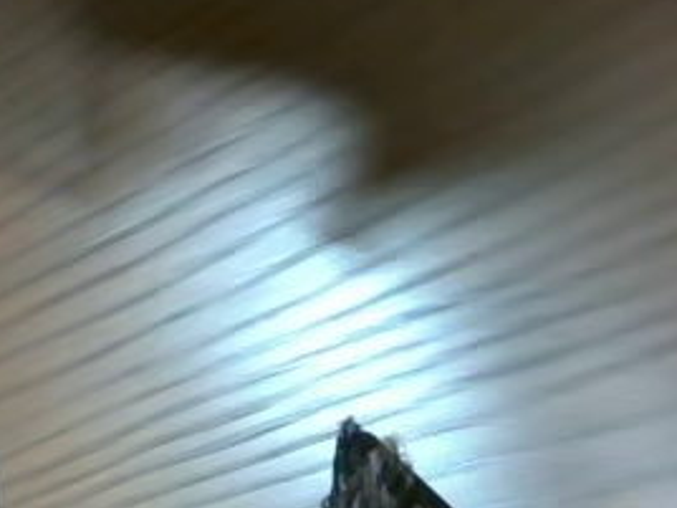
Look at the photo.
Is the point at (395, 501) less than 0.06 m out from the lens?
no
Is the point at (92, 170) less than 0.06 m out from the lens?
no
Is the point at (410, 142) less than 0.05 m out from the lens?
no
